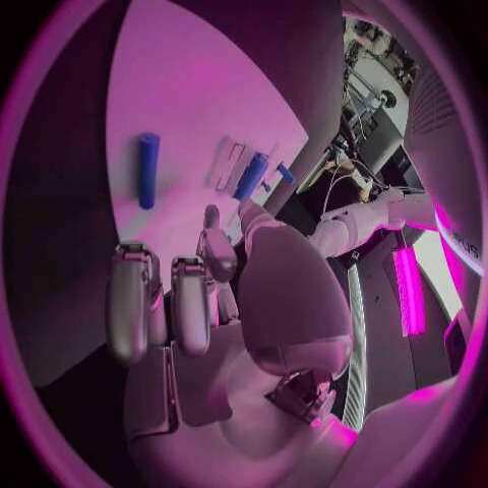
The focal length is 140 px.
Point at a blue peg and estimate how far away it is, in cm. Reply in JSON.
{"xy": [148, 169], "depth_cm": 7.7}
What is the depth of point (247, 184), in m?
0.185
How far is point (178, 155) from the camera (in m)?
0.104
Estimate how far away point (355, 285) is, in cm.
189.3
